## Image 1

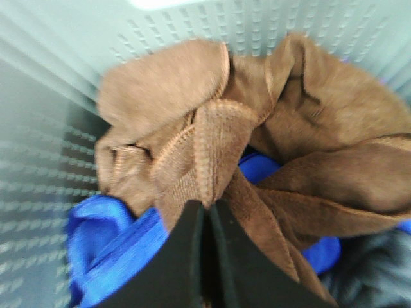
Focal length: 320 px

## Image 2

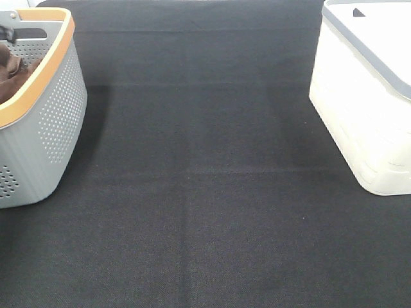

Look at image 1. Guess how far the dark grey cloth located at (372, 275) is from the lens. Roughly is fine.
19 cm.
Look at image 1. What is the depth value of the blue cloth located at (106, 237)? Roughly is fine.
21 cm.
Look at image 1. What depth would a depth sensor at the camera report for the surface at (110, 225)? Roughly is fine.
22 cm.
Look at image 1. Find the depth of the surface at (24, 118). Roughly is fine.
18 cm.
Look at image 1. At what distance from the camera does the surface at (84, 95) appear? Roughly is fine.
23 cm.
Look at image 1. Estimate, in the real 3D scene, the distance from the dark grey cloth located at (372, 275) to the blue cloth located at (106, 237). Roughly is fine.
17 cm.
